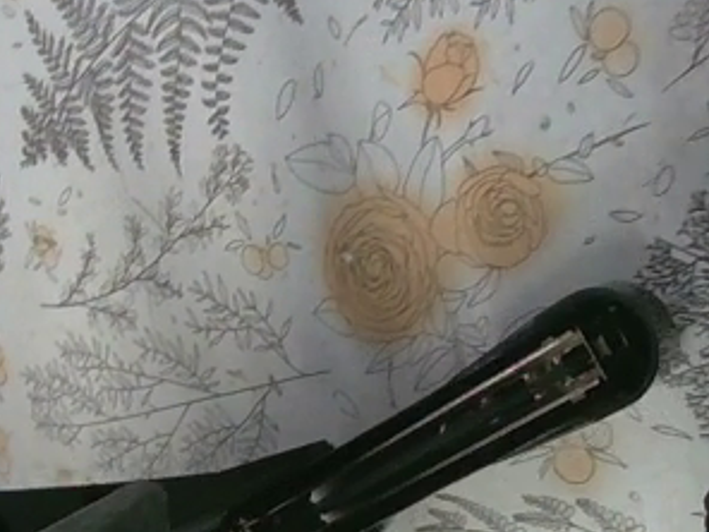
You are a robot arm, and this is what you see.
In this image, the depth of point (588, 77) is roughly 22.6 cm.
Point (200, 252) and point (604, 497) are 15.2 cm apart.
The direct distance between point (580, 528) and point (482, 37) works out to 12.8 cm.
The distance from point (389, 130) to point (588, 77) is 5.9 cm.
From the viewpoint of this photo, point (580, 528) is 23.5 cm away.
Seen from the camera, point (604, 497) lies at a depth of 23.1 cm.
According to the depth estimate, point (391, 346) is 26.8 cm from the camera.
